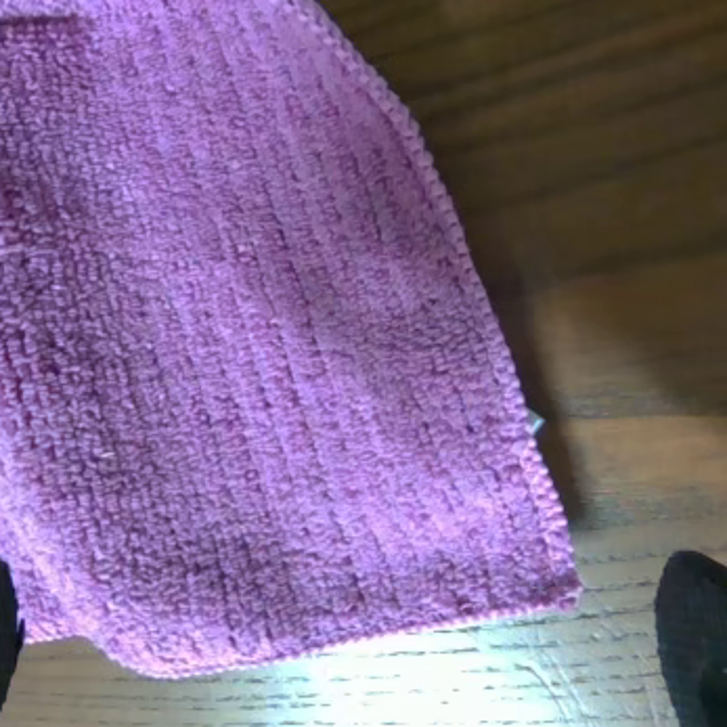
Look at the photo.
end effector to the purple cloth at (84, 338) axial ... 5.8 cm
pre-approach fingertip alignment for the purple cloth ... 5.1 cm left, 1.6 cm up
